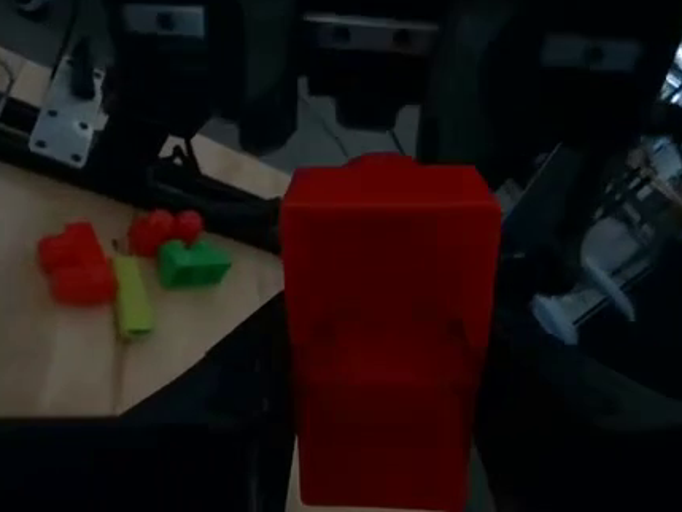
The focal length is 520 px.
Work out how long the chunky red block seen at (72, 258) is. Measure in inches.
Approx. 2.5 in.
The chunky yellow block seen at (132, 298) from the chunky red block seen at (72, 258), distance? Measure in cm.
Approx. 5.6 cm.
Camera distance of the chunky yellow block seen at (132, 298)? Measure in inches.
Approx. 16.7 in.
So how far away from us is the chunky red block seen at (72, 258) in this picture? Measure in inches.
Approx. 15.8 in.
